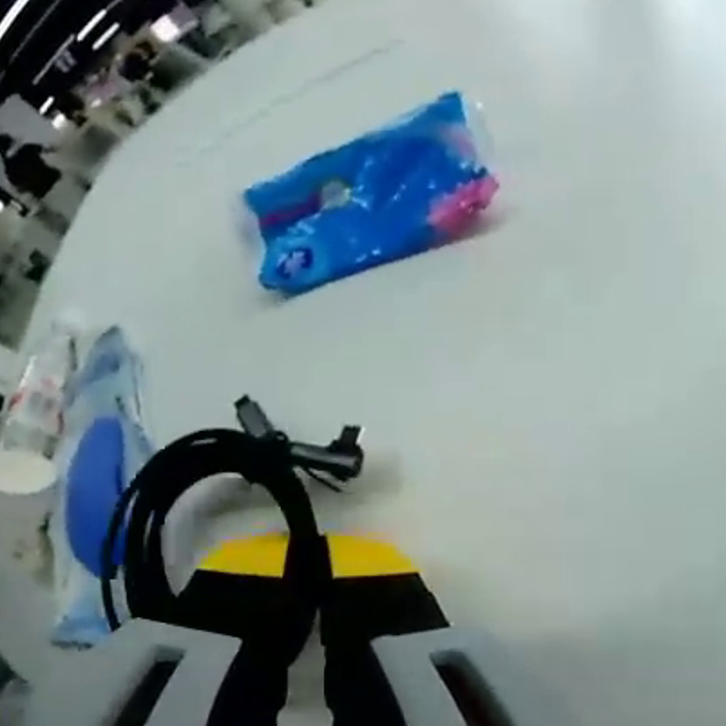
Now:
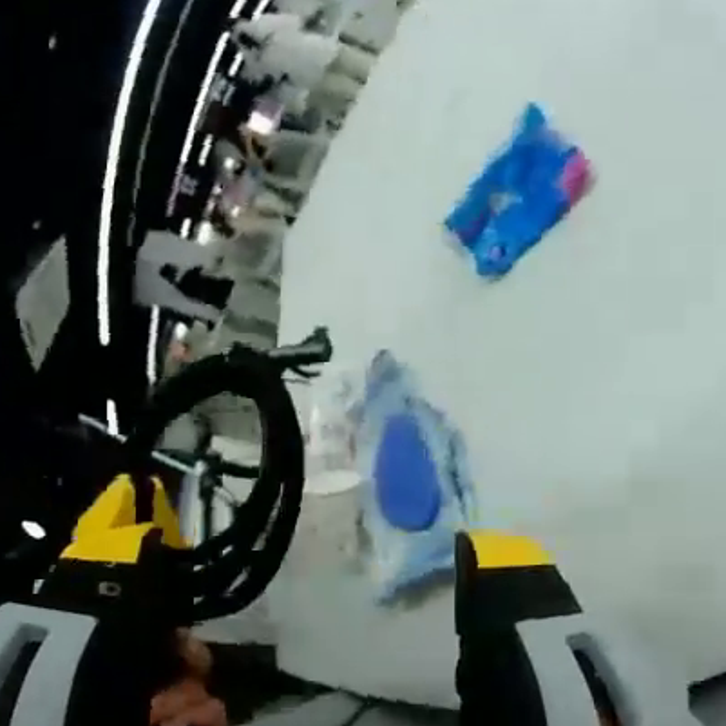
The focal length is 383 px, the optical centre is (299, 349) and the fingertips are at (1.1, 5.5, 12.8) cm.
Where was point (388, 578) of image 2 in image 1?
[65, 615]
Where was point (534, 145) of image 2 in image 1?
[430, 143]
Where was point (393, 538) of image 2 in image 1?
[73, 567]
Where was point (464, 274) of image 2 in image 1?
[244, 274]
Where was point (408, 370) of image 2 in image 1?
[133, 363]
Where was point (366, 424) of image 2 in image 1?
[75, 412]
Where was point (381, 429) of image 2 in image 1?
[87, 425]
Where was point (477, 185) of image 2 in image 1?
[315, 161]
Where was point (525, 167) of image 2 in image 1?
[400, 165]
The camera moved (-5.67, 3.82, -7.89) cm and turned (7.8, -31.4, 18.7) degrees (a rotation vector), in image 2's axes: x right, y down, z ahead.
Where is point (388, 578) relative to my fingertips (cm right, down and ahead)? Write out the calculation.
In image 1: (65, 615)
Lens distortion: too large to triangulate
Depth by eye ≈ 25.8 cm
Right of the camera ≈ 7.0 cm
Down from the camera ≈ 18.1 cm
From the fingertips = (right, down, depth) - fingertips = (7.0, 18.1, 25.8) - (1.1, 5.5, 12.8) = (5.9, 12.6, 13.0) cm
If I closed now, would that point be between the fingertips? no
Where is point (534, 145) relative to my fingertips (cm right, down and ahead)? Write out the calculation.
In image 1: (430, 143)
Lens distortion: too large to triangulate
Depth by eye ≈ 20.3 cm
Right of the camera ≈ 16.4 cm
Down from the camera ≈ -14.3 cm
From the fingertips = (right, down, depth) - fingertips = (16.4, -14.3, 20.3) - (1.1, 5.5, 12.8) = (15.3, -19.8, 7.5) cm
If I closed now, would that point be between the fingertips? no
